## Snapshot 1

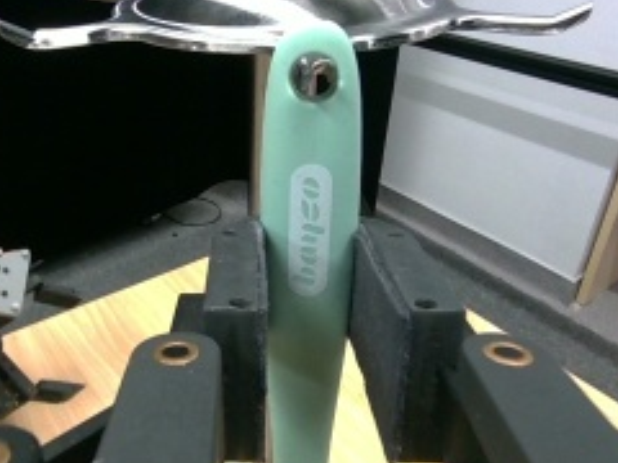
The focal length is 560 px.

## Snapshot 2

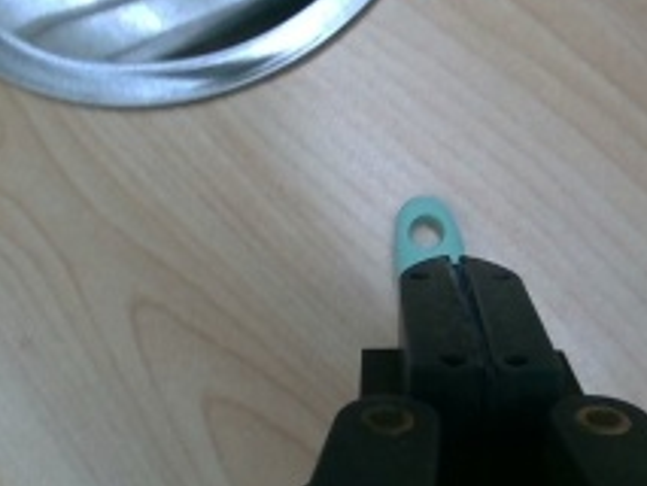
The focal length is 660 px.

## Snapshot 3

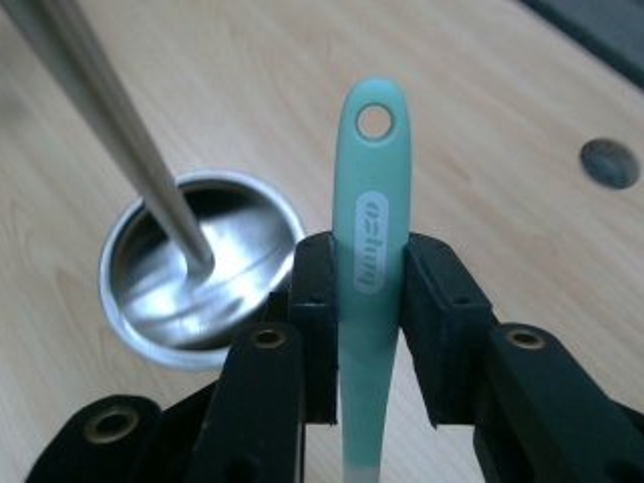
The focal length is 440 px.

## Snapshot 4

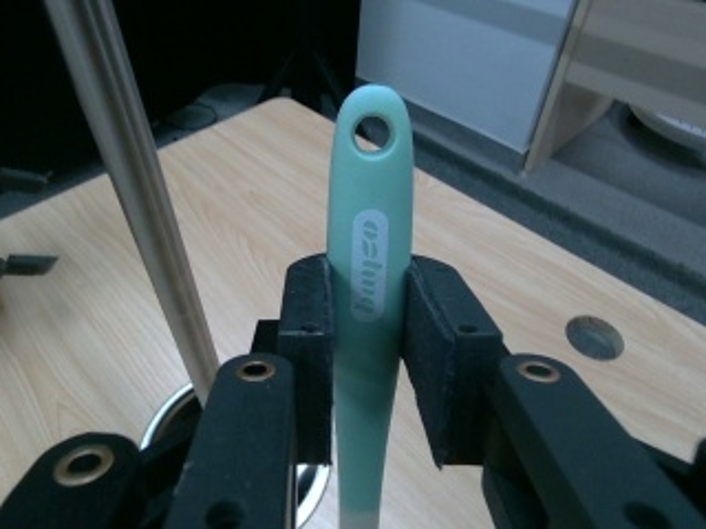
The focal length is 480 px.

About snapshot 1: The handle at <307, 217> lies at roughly 10 centimeters from the camera.
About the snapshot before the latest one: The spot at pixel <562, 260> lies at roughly 32 centimeters from the camera.
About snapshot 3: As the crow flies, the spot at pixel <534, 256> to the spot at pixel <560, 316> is 5 centimeters.
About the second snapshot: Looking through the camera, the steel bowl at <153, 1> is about 17 centimeters away.
